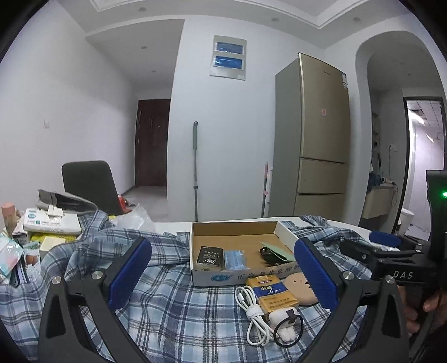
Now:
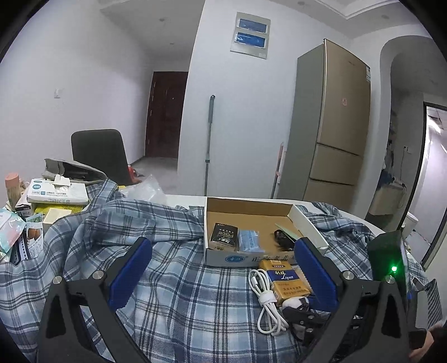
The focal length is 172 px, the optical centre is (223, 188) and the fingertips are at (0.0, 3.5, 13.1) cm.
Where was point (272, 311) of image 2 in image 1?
[260, 323]
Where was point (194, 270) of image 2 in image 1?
[182, 290]
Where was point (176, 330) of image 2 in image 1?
[167, 345]
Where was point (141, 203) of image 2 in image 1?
[130, 232]
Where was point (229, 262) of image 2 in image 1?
[215, 281]
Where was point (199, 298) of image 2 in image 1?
[188, 316]
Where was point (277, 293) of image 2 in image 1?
[263, 307]
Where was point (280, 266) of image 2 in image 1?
[267, 281]
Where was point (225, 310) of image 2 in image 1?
[214, 325]
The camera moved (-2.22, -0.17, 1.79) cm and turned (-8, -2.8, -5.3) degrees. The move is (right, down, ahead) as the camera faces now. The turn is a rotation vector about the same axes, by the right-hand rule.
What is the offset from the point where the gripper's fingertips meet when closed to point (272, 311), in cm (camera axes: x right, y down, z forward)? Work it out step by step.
In image 1: (260, 323)
Lens distortion: too large to triangulate
Estimated depth ~ 17.2 cm
Right of the camera ~ 6.3 cm
Down from the camera ~ 15.7 cm
From the fingertips = (right, down, depth) - fingertips = (6.3, 15.7, 17.2) - (0.0, 3.5, 13.1) = (6.3, 12.2, 4.1) cm
Between the fingers? no
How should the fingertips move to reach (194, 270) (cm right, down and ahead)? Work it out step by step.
In image 1: (182, 290)
Lens distortion: too large to triangulate
Estimated depth ~ 25.2 cm
Right of the camera ~ -4.7 cm
Down from the camera ~ 13.1 cm
From the fingertips = (right, down, depth) - fingertips = (-4.7, 13.1, 25.2) - (0.0, 3.5, 13.1) = (-4.7, 9.6, 12.1) cm
Between the fingers? no
